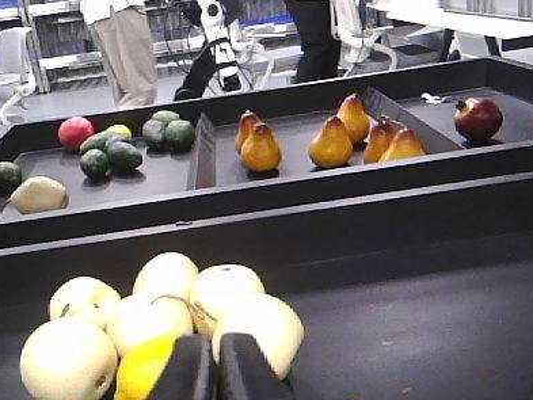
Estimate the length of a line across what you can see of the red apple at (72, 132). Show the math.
True size ≈ 7.8 cm
Edge pixels: (62, 143), (86, 119)
Size in the image = √((86 - 62)² + (143 - 119)²) = 34 px
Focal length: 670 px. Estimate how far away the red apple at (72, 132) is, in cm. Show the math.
Depth = focal length × true size / size in the image = 670 × 7.8 / 34 = 153.7 cm
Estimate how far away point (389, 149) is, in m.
1.046
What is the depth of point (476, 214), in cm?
84.4
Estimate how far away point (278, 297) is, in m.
0.780
